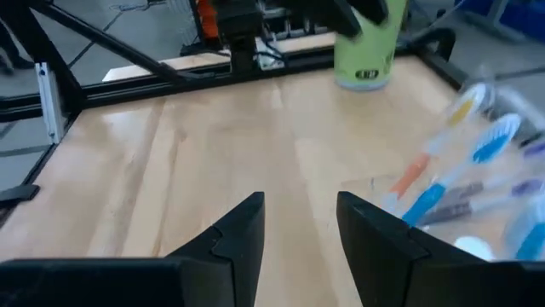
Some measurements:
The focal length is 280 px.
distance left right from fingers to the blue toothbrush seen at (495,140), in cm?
Right by 11.1 cm.
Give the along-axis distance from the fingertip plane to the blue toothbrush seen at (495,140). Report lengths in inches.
About 1.9 in.
